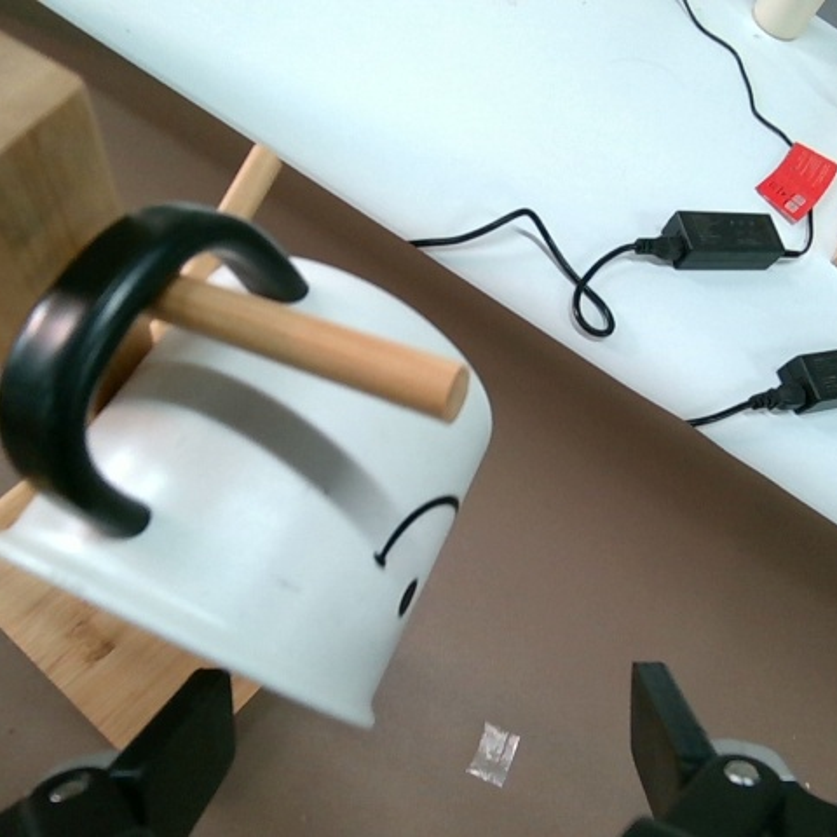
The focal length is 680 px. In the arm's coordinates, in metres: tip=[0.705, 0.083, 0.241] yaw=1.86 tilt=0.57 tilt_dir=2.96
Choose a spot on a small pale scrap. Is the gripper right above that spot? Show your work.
Small pale scrap: pixel (497, 748)
Going straight down, the gripper lands at: (342, 705)
Error right in the picture ≈ 0.092 m
Error up in the picture ≈ -0.024 m
Picture right, in the arm's axes = (cos(yaw), sin(yaw)) = (cos(1.86), sin(1.86)) = (-0.285, 0.958)
Picture up, in the arm's axes = (-sin(yaw), cos(yaw)) = (-0.958, -0.285)
Move = error right * picture right + error up * picture up = 0.092 * (-0.285, 0.958) + (-0.024) * (-0.958, -0.285) = (-0.003, 0.095) m
Target = tip + move = (0.705, 0.083) + (-0.003, 0.095) = (0.702, 0.178) m
Distance to move = sqrt((-0.003)^2 + 0.095^2) = 0.095 m
Lined up (within 0.02 m)? 0.095 >= 0.02, so no
